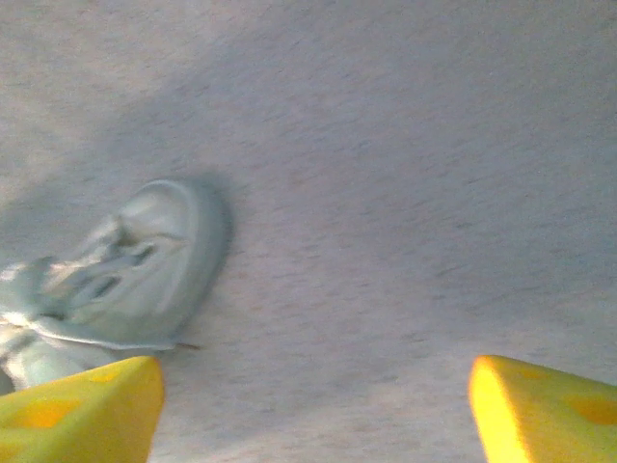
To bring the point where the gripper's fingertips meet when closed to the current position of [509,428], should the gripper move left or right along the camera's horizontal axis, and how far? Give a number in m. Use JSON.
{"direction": "right", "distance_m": 0.040}

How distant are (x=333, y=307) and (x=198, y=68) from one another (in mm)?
280

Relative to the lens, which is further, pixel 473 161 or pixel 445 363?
pixel 473 161

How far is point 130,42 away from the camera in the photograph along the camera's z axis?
410 mm

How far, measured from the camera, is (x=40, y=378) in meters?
0.210

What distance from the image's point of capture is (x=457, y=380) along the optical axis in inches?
10.06

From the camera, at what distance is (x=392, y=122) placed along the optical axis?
334mm

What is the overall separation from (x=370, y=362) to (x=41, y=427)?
0.227m

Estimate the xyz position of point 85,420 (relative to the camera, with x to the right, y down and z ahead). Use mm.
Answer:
(-39, 32, 65)

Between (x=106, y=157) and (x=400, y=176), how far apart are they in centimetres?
27.5

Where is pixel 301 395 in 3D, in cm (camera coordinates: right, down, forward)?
(-0.6, 11.2, 26.4)

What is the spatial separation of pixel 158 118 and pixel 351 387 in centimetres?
30.2

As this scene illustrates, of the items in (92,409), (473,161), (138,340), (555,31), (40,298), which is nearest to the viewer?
(92,409)

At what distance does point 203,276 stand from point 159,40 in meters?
0.284

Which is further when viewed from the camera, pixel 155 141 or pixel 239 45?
pixel 239 45

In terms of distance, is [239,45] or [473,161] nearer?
[473,161]

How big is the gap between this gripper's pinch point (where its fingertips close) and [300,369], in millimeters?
188

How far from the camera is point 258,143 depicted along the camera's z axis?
343 mm

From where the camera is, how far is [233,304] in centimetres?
29.3

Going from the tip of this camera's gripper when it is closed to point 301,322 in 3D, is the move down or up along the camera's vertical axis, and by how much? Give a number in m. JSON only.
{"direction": "down", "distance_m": 0.030}

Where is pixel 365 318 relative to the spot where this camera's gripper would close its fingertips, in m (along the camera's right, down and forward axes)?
(0.040, 0.027, 0.184)

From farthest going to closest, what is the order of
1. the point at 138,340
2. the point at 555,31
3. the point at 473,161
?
the point at 555,31 > the point at 473,161 > the point at 138,340

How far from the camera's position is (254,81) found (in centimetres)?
37.0

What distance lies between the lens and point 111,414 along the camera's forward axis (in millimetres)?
73

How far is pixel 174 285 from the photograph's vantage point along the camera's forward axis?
261mm

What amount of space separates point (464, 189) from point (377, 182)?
7.0 cm

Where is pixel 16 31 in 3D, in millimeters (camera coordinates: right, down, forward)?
(-344, -239, 440)
